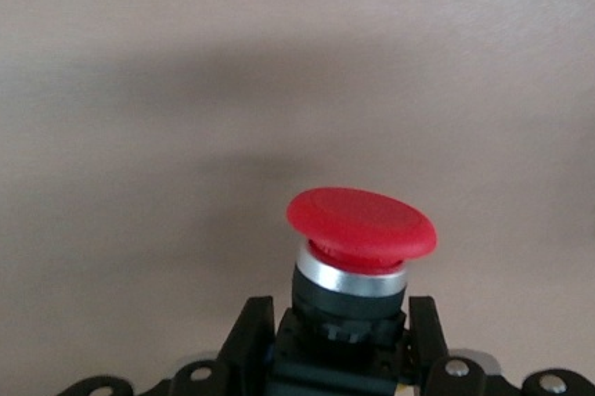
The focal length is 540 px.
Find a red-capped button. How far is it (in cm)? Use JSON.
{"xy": [364, 231], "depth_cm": 12.5}
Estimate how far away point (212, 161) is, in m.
0.252
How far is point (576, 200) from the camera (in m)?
0.257
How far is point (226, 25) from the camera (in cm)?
24.1
